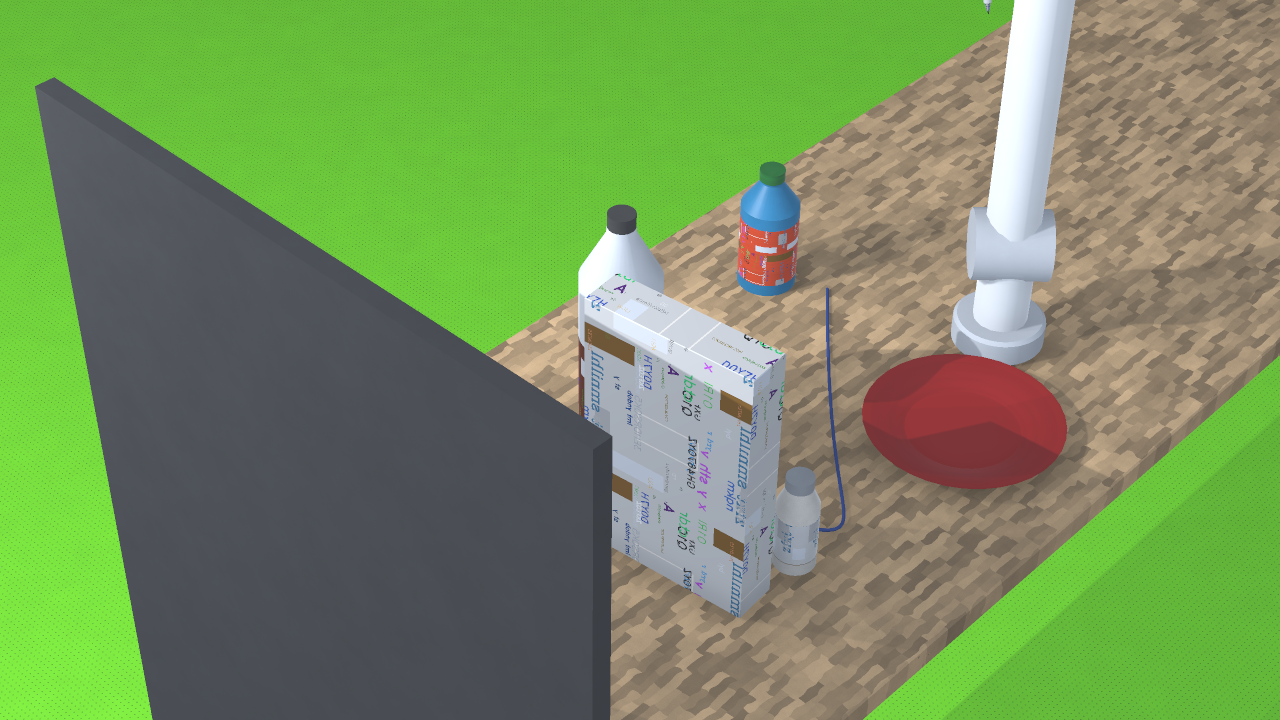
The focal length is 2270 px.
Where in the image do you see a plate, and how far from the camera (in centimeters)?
[964, 421], 250.2 centimeters

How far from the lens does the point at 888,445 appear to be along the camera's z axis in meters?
2.45

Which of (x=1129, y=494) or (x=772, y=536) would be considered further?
(x=1129, y=494)

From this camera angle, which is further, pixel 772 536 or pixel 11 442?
pixel 11 442

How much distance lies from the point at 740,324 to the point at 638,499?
417 mm

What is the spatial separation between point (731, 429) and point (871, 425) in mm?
385

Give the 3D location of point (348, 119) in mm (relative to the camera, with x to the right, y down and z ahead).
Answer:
(-585, -483, 4553)

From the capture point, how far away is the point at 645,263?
229.2 cm

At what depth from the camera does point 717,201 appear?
171.50 inches

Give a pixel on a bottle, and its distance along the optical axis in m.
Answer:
(768, 234), 2.617 m

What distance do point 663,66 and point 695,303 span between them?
2.13 m

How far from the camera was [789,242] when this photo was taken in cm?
263.4

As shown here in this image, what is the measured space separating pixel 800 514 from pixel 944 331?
0.45 metres

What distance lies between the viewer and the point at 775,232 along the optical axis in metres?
2.62

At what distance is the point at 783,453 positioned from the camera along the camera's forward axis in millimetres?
2464

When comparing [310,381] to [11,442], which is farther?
[11,442]

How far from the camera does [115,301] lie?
202.5 cm

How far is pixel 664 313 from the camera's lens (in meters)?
2.15

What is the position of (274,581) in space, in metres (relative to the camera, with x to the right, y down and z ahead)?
(-0.333, 0.202, 2.069)
